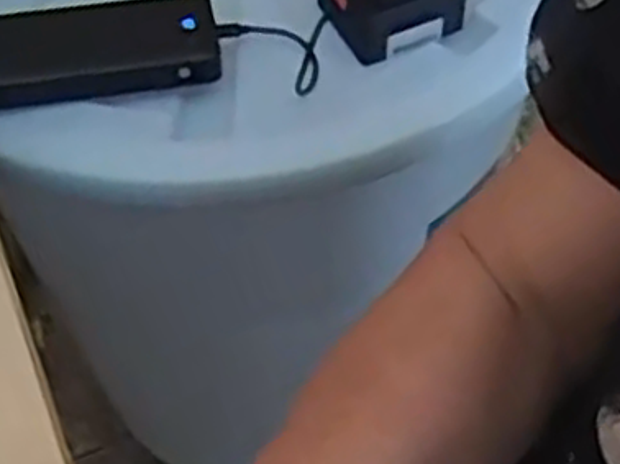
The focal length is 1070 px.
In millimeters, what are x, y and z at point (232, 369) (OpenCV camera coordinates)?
(-68, 120, 930)

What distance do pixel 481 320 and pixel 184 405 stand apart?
0.665m

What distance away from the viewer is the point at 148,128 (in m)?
0.665

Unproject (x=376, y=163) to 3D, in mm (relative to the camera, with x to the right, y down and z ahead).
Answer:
(40, -42, 651)

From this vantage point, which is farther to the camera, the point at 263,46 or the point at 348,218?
the point at 348,218

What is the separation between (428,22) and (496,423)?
360mm

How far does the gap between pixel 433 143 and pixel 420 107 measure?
24 mm

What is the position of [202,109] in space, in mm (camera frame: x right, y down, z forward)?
(-68, -78, 671)

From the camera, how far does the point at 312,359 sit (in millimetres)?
884

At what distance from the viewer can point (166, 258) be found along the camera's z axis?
0.845 metres

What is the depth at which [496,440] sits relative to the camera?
40.0 centimetres

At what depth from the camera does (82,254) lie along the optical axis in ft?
2.969

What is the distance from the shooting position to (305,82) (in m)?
0.666

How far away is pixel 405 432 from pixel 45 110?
1.277 ft

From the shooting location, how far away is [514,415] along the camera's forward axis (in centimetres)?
40.4

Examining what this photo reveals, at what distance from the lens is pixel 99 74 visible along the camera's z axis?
0.670m

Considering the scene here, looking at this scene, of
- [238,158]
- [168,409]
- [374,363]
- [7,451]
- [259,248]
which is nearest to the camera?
[374,363]

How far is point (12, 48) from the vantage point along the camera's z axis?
0.674 metres

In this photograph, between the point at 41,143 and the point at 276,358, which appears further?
the point at 276,358

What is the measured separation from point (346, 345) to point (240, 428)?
61.4 cm

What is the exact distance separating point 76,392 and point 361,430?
0.960 meters

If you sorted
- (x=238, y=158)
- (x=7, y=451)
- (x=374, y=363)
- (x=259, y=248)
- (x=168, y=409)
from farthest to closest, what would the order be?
(x=168, y=409), (x=259, y=248), (x=238, y=158), (x=7, y=451), (x=374, y=363)

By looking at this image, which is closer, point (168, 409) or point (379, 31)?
point (379, 31)
